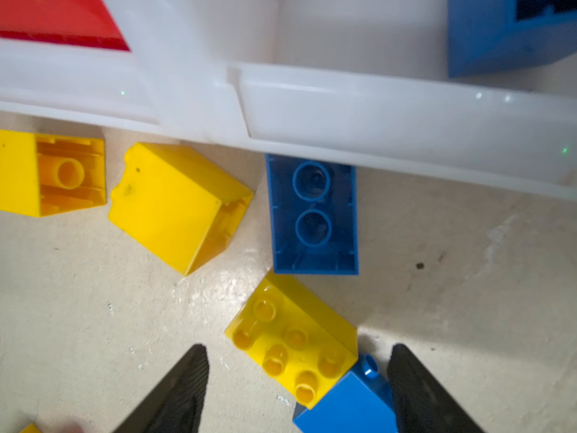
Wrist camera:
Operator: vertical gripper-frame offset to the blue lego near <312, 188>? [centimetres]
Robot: Approximately 5.0 centimeters up.
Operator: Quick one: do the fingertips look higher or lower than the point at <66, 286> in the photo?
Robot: The fingertips are lower in the photo.
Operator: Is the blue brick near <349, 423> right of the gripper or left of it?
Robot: Right!
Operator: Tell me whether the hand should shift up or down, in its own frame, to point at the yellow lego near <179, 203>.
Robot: It's up in the gripper's frame.
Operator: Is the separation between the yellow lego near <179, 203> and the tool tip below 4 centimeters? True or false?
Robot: false
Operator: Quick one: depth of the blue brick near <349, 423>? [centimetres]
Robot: Close to 11.6 centimeters.
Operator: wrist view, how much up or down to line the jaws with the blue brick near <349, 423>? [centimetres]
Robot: I'd say 4.0 centimeters down.
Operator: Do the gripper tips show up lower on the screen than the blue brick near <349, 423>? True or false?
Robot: False.
